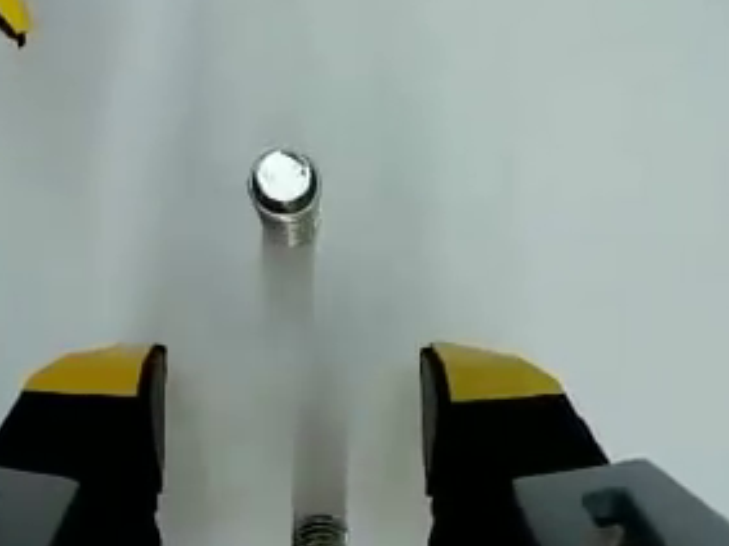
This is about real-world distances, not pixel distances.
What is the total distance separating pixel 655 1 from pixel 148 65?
0.218 m

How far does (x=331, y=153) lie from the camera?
0.171m

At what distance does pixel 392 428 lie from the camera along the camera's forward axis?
16.4 cm

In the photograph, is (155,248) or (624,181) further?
(624,181)

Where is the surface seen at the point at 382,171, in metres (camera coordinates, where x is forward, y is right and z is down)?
(0.172, 0.006, -0.032)

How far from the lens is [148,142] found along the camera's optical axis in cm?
16.3

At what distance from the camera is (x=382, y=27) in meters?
0.179

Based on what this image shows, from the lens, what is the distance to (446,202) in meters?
0.174

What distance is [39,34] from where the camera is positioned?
0.530 feet

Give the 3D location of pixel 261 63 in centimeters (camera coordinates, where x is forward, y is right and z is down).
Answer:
(17.1, -3.4, -7.1)

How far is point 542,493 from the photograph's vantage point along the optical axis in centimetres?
6.8

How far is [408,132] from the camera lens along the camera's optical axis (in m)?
0.175

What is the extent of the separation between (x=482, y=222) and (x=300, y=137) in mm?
66

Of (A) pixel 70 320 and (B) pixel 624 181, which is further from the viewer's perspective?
(B) pixel 624 181

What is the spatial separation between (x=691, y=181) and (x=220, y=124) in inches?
7.18

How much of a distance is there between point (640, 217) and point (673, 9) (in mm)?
105

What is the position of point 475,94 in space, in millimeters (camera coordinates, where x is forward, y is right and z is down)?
(181, 40, -60)

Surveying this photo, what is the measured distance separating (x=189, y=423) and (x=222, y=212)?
0.067 m

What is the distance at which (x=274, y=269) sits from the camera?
16.4 cm

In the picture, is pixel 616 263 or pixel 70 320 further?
pixel 616 263

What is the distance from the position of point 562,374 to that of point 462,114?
0.311 feet
